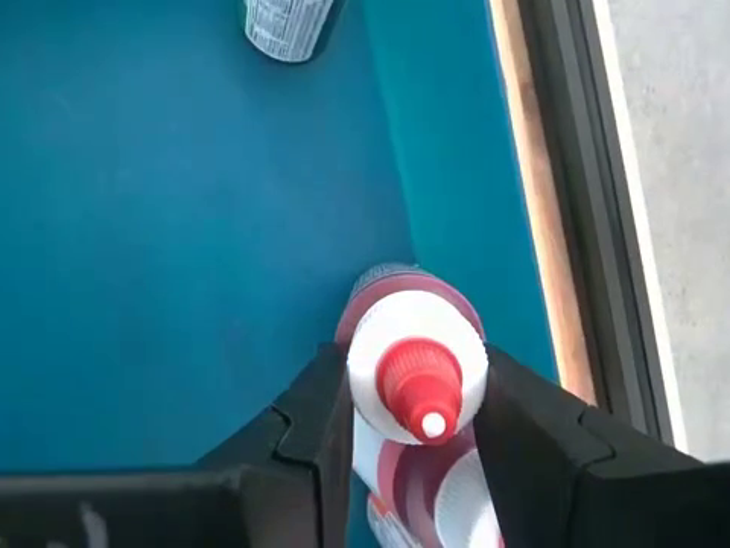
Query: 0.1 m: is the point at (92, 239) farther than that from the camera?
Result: Yes
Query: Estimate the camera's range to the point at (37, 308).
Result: About 0.166 m from the camera.
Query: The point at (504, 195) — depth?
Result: The point at (504, 195) sits about 0.153 m away.
